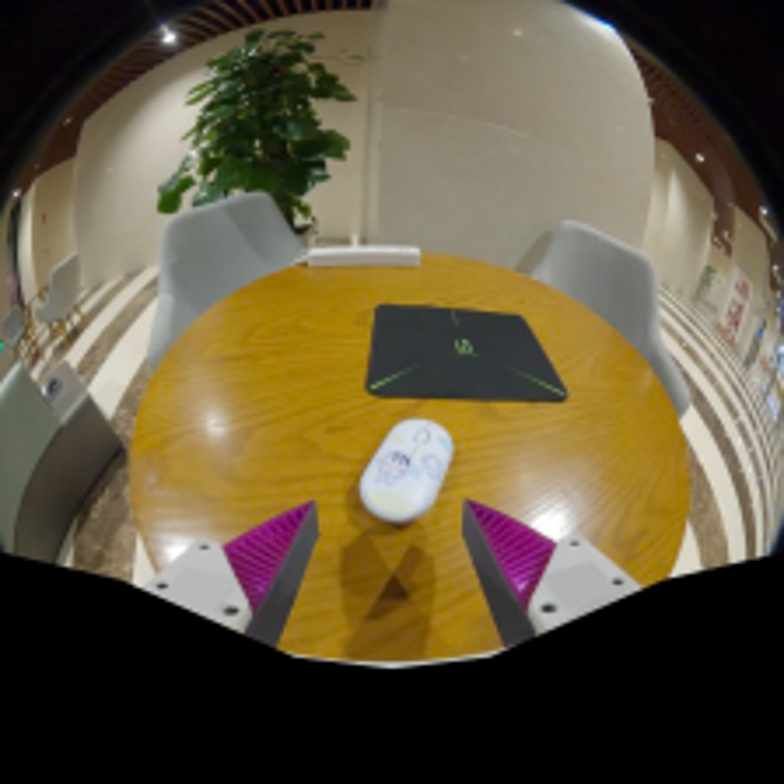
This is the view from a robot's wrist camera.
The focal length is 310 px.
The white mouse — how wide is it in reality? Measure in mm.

57 millimeters

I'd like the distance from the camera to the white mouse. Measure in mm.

236 millimeters

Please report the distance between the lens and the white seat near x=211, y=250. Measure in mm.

900 millimeters

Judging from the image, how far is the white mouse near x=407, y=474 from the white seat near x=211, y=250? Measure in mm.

1119 millimeters

